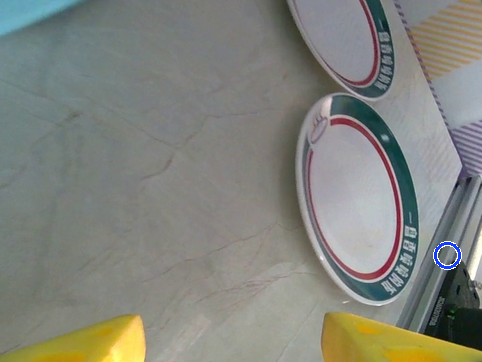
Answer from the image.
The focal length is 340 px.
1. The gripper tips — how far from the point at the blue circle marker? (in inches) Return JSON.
{"value_in": 16.8}
